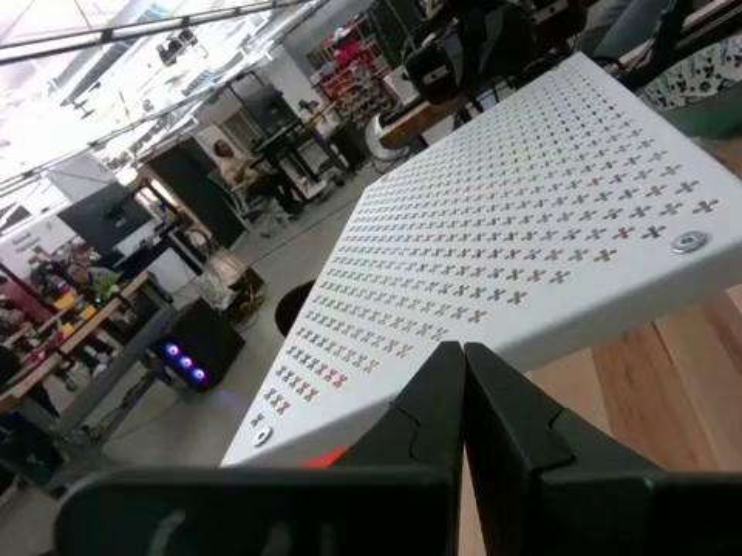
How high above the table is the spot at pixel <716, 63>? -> 3.6 cm
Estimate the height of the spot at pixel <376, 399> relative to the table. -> 13.5 cm
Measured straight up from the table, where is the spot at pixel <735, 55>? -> 3.8 cm
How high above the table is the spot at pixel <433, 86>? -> 15.3 cm
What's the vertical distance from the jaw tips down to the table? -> 16.3 cm
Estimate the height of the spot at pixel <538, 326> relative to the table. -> 13.7 cm
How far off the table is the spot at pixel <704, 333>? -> 0.0 cm
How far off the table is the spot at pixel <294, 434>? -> 13.4 cm
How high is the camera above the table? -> 22.8 cm
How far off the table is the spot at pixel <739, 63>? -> 3.3 cm
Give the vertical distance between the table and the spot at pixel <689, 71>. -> 4.0 cm
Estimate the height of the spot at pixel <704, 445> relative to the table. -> 0.0 cm
